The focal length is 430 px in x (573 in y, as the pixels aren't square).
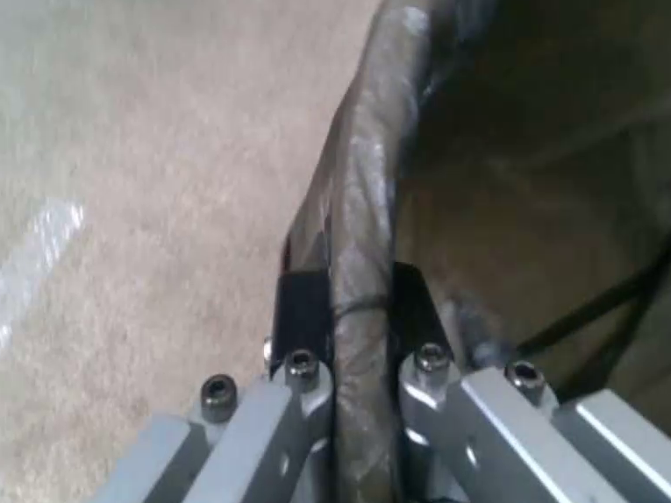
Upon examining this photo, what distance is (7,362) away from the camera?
378 mm

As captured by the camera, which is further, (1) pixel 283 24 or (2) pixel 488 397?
(1) pixel 283 24

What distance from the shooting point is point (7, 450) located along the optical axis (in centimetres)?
35.2

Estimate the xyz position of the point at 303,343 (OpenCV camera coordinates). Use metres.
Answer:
(-0.008, 0.017, 0.110)

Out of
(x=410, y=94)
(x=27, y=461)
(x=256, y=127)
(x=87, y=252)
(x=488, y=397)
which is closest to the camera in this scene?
(x=488, y=397)

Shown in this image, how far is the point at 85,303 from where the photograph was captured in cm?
40.3

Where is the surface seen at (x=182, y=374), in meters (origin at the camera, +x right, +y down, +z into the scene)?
(-0.139, 0.084, 0.385)

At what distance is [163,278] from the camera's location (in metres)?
0.418

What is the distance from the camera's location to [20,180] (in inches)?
17.54

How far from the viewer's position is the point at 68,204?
440 mm

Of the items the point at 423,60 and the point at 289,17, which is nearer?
the point at 423,60

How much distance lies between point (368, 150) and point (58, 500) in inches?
14.70

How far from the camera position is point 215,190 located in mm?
458

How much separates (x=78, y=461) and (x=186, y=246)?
17.3 centimetres

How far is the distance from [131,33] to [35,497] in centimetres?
40.8

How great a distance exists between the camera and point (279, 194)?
46.0 centimetres

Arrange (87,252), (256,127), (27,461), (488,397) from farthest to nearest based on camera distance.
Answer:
(256,127) > (87,252) > (27,461) > (488,397)

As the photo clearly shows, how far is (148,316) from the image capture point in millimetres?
402

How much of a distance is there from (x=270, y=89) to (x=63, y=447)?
351 millimetres

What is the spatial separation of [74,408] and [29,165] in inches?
8.84

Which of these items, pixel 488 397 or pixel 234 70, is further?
pixel 234 70

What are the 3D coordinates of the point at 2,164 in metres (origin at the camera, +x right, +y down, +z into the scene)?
(-0.370, -0.073, 0.450)
